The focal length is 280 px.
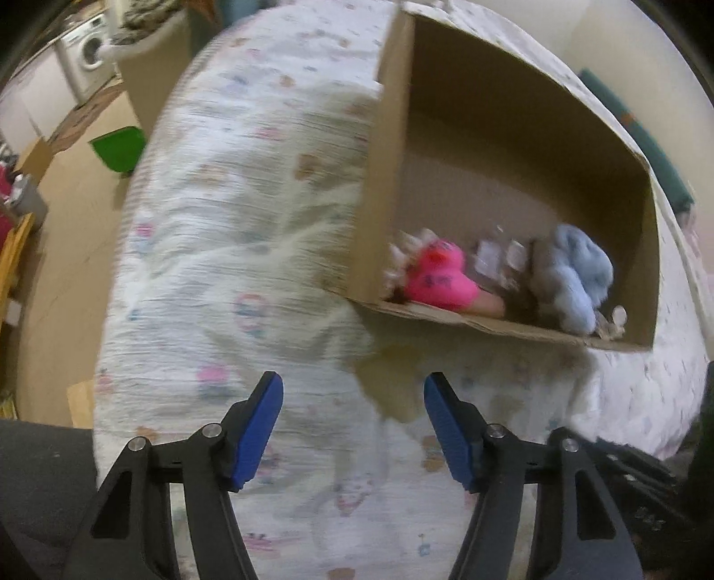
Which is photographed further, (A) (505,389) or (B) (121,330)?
(A) (505,389)

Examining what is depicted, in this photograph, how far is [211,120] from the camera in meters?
0.19

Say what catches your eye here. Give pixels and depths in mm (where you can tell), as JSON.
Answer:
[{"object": "green bin", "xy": [118, 147]}, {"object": "fluffy light-blue plush", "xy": [577, 276], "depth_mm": 159}, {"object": "patterned bedsheet", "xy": [232, 250], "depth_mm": 179}, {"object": "cardboard box", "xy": [379, 188]}, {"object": "pink rubber duck", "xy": [439, 279], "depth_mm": 156}, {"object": "washing machine", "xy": [87, 59]}]

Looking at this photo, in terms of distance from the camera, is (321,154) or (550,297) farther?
(321,154)

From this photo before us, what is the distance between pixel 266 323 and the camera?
0.518ft

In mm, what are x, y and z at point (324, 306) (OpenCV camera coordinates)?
(-18, 2, 175)

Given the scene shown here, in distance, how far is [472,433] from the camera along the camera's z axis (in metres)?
0.07

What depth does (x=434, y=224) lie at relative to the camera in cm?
20.3

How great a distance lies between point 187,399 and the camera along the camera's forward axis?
0.14 m

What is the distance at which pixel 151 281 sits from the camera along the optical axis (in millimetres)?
156

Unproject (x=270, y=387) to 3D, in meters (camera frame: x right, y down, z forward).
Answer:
(-0.033, 0.034, 0.103)

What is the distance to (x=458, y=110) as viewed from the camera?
182 mm

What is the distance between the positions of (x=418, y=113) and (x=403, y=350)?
0.20 m

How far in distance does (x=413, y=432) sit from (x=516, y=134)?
10.60 inches

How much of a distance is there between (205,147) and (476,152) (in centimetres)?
24.2

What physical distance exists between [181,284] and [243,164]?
113 mm

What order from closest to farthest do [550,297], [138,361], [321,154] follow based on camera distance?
[138,361]
[550,297]
[321,154]

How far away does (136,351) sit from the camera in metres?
0.14
